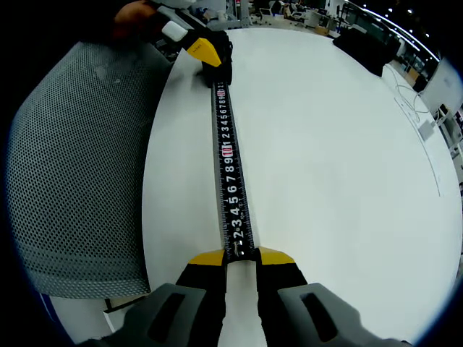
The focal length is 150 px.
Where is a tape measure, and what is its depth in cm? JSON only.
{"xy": [235, 225], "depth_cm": 12.1}
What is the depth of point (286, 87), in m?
0.205
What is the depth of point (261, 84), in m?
0.210
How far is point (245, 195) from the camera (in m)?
0.134
